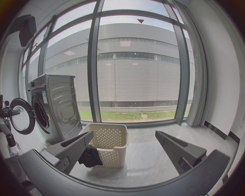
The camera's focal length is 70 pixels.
Along the camera's viewing axis, point [106, 40] is 752 millimetres out.
In the real scene, point [106, 40] and point [125, 57] are separated by 382 millimetres, point to point.
The estimated depth of point [68, 126] from the camera is 551 millimetres.
